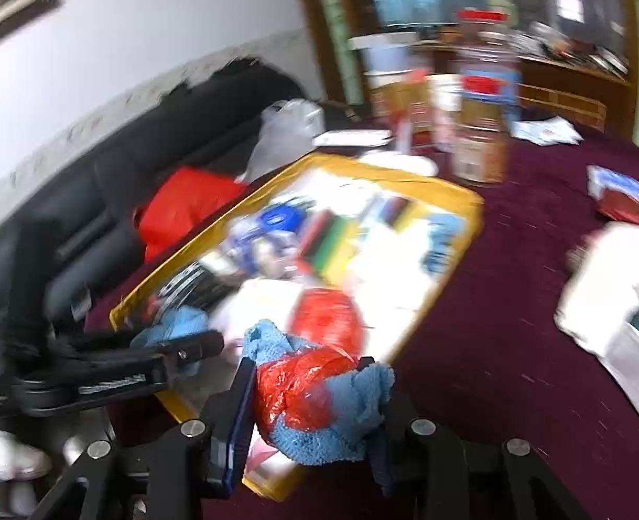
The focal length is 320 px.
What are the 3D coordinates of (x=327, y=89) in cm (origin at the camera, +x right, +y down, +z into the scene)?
(5.0, -94.5, 161.0)

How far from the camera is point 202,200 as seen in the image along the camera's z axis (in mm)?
839

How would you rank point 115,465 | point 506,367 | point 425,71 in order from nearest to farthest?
1. point 115,465
2. point 506,367
3. point 425,71

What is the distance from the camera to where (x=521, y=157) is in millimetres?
419

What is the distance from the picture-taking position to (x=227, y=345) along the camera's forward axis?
0.237 meters

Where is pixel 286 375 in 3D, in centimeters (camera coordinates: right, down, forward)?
(-1.0, 3.7, 9.7)

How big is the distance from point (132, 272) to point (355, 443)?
1102mm

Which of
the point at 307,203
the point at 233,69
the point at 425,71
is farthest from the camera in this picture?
the point at 233,69

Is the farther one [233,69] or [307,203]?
[233,69]

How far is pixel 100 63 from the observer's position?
915mm

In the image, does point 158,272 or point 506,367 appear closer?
point 506,367

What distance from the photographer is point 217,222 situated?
334 millimetres

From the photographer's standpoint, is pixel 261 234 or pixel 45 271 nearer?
pixel 45 271

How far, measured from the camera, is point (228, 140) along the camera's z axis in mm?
1210

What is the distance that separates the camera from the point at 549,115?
489 millimetres

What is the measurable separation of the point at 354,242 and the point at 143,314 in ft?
0.693

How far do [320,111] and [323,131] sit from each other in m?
0.084

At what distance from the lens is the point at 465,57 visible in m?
0.410

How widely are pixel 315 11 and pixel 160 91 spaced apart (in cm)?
87.4

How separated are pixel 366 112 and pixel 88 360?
1.402 m

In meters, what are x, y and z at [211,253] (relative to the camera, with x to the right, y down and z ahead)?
(-0.108, -0.008, 0.311)

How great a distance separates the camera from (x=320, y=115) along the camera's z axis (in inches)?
45.85

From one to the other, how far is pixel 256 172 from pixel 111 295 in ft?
2.578
